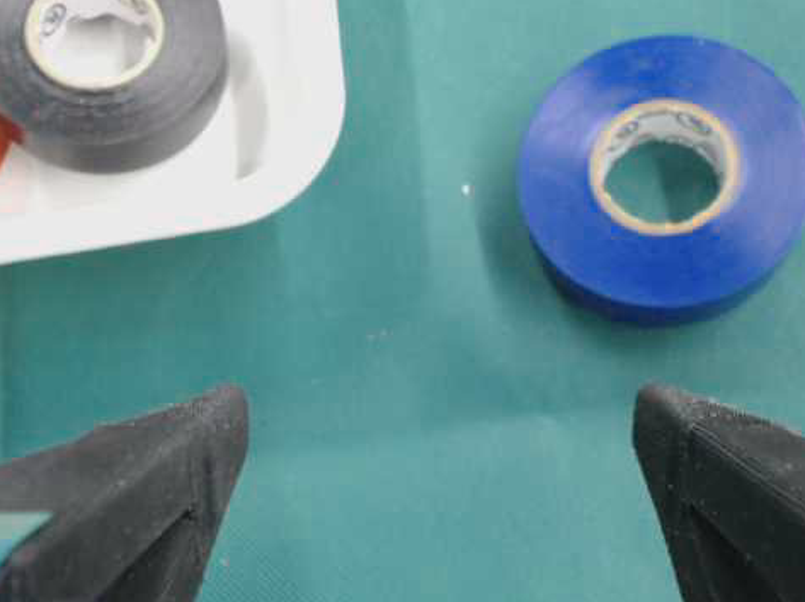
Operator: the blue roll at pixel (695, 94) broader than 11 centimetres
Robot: No
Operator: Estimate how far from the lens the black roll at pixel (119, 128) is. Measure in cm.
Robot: 29.2 centimetres
